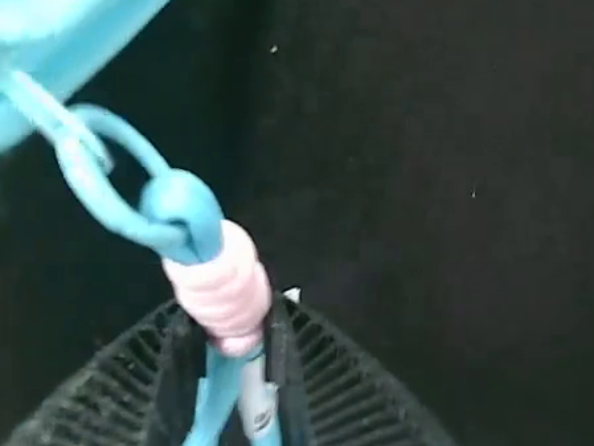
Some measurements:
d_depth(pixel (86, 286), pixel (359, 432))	95 mm
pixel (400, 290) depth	198 mm
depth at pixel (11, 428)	179 mm
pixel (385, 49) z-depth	214 mm
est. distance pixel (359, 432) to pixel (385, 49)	154 mm
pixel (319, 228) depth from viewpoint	199 mm
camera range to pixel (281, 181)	201 mm
